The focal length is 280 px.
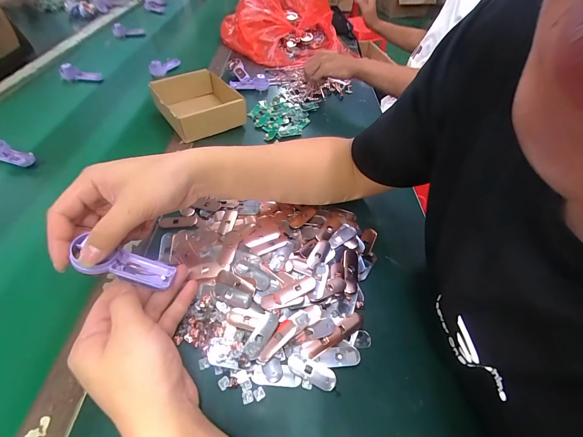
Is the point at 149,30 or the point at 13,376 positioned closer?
the point at 13,376

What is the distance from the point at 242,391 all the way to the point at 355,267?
19.0 centimetres

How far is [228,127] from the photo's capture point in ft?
1.785

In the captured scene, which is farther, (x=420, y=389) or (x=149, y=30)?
(x=149, y=30)

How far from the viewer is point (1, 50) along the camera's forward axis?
2.148 ft

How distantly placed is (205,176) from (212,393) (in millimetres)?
215

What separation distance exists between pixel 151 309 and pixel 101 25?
0.925 meters

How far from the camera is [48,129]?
64.6 centimetres

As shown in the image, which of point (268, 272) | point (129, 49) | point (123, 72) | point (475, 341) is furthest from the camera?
point (129, 49)

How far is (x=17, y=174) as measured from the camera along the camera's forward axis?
0.464 m

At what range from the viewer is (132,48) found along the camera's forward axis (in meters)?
0.863

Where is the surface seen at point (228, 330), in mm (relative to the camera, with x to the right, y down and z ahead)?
(-68, 120, 301)

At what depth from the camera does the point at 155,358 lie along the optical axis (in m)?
0.218

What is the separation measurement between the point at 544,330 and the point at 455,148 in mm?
146

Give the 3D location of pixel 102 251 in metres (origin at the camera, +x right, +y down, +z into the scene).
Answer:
(-0.166, 0.029, 0.248)

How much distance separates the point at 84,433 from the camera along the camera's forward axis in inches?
9.64

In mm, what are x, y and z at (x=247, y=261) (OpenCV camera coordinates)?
(-54, 54, 348)

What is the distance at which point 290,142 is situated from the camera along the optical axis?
1.226 ft

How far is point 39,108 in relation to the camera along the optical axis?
0.623 m

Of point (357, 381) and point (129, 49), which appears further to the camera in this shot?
point (129, 49)

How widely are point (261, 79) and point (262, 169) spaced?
1.404 feet

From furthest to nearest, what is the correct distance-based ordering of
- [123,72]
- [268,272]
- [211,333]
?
[123,72], [268,272], [211,333]

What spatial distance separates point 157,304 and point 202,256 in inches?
3.25
